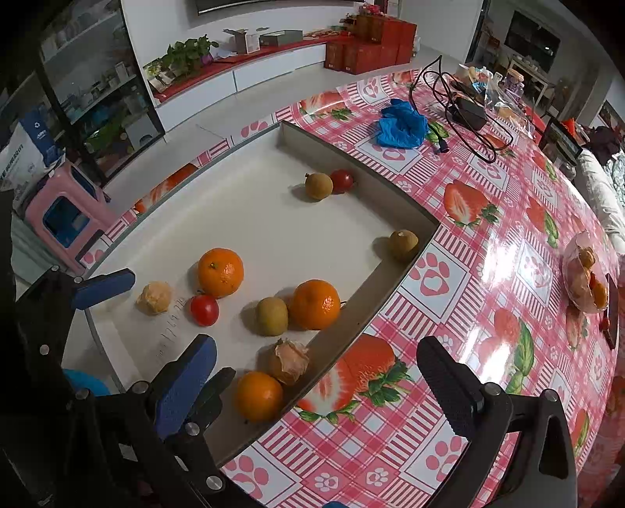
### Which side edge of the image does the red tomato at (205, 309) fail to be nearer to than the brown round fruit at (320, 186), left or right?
right

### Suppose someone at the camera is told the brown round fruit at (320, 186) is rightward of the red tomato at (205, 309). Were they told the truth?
yes

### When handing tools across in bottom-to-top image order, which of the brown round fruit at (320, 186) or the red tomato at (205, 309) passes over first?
the red tomato

